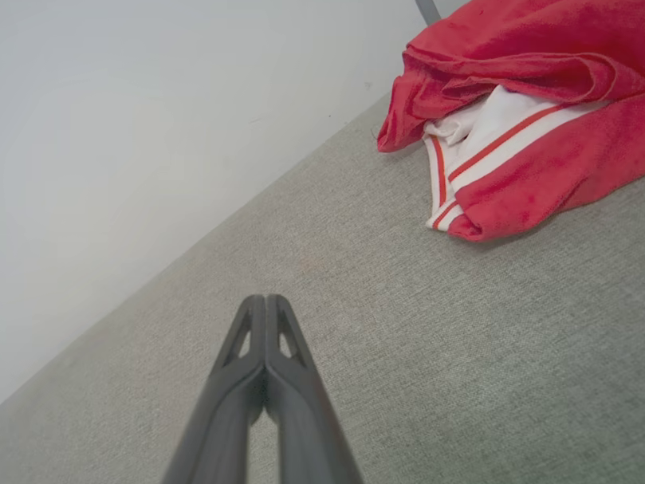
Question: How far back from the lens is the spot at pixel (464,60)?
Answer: 23.8 centimetres.

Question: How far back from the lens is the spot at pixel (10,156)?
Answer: 45.5 centimetres.

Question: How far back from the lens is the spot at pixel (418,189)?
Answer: 25.9 centimetres.

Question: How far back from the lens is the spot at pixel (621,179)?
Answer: 18.8 centimetres.

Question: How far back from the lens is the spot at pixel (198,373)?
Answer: 25.8 centimetres.

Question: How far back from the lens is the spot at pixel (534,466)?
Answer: 14.4 centimetres.

